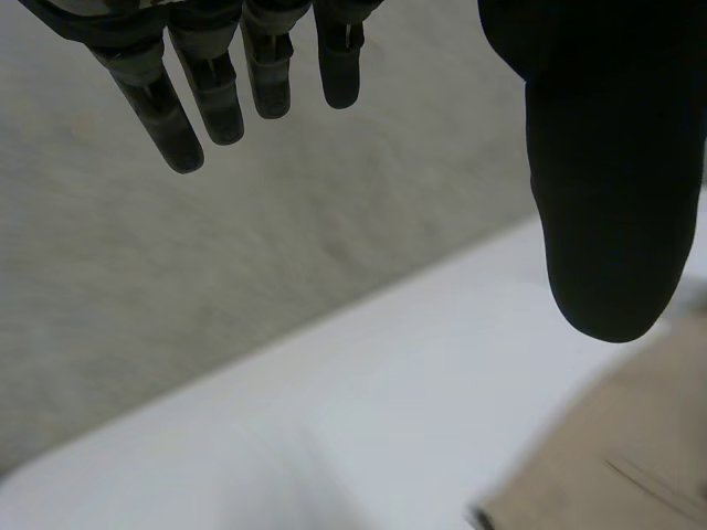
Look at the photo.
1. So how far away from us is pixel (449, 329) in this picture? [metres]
0.587m.
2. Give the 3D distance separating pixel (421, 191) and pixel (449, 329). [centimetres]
30.3cm.
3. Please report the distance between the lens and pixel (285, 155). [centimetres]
68.4cm.
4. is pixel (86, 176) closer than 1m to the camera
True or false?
True.
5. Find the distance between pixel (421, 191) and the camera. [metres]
0.791m.
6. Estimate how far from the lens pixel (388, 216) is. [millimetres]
775mm.
